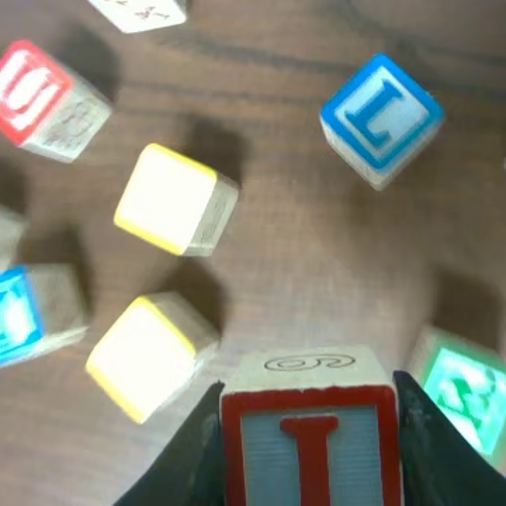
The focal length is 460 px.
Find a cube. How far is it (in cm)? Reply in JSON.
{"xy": [381, 117], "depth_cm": 15.1}
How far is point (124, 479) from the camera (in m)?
0.19
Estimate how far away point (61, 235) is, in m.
0.20
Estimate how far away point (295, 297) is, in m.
0.18
